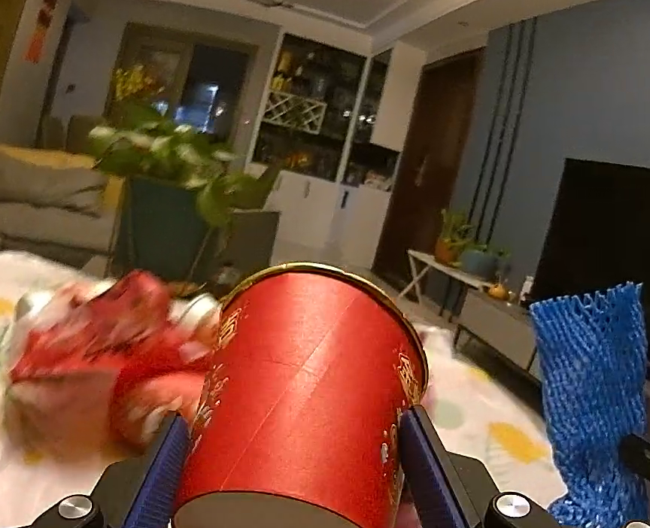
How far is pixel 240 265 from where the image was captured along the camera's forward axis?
7.343 ft

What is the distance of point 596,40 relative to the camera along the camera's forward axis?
2.20 metres

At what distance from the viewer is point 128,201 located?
65.0 centimetres

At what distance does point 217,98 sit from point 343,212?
1.90m

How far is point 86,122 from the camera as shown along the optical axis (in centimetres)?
261.9

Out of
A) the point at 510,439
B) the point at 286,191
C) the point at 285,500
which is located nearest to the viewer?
the point at 285,500

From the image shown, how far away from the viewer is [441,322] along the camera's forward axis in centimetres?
308.0

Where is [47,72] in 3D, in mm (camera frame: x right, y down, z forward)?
(-2578, -1897, 3508)

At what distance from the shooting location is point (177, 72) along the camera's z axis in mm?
4617

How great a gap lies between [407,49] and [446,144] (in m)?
1.35

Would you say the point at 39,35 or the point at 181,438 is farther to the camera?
the point at 39,35

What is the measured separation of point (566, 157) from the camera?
2422mm

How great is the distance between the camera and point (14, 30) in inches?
100.37

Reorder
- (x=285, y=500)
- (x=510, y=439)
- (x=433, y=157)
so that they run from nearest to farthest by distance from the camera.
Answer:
(x=285, y=500)
(x=510, y=439)
(x=433, y=157)

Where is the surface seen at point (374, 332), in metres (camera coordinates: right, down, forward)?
(0.014, 0.020, 0.133)

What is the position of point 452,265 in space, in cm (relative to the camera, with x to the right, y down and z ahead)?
(83.1, -0.2, 292.1)

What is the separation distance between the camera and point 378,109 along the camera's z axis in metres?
4.59

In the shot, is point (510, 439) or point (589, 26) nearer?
point (510, 439)

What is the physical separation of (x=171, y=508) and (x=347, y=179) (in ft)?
16.71

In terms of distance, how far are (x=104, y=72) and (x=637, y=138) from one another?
4931mm

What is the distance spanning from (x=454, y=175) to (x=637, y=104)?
186.6 centimetres

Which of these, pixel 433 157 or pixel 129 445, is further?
pixel 433 157

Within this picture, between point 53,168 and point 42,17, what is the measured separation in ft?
7.43
